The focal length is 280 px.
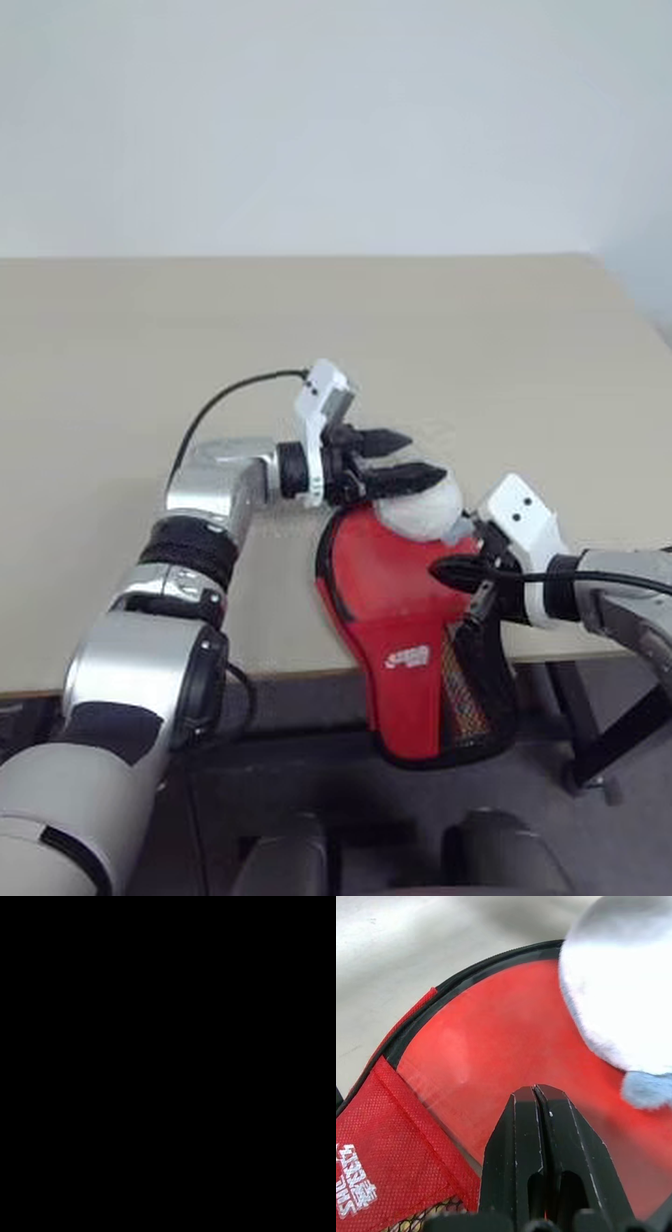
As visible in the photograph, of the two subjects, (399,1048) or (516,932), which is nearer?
(399,1048)

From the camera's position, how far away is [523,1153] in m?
0.064

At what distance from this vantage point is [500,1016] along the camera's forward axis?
0.138 metres

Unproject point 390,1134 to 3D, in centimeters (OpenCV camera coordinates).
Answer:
(-4.9, 3.0, 11.7)

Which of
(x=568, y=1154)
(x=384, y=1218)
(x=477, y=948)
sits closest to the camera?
(x=568, y=1154)

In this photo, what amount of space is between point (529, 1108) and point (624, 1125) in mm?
46

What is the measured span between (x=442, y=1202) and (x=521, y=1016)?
0.290ft

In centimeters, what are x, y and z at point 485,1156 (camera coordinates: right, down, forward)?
(-0.4, 2.3, 6.7)

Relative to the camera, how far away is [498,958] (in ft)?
0.516

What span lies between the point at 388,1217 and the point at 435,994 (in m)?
0.105

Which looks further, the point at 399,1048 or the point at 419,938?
the point at 419,938

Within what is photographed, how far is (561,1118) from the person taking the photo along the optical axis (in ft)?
0.241

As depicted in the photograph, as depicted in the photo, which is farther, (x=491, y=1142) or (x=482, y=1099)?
(x=482, y=1099)

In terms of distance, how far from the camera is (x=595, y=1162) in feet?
0.207

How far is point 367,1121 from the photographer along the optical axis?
4.79 inches

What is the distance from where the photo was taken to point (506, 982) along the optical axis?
0.488 ft

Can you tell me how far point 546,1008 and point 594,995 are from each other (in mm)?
25

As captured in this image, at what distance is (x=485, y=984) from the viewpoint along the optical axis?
149mm

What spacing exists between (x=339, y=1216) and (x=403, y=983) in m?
0.145

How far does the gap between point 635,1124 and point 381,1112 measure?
10.6 cm

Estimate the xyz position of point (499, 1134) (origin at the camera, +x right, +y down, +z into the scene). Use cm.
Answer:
(-0.1, 1.8, 7.2)

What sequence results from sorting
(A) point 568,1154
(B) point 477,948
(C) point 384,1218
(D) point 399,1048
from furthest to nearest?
(B) point 477,948 > (D) point 399,1048 > (C) point 384,1218 > (A) point 568,1154

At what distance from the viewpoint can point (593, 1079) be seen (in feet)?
0.369
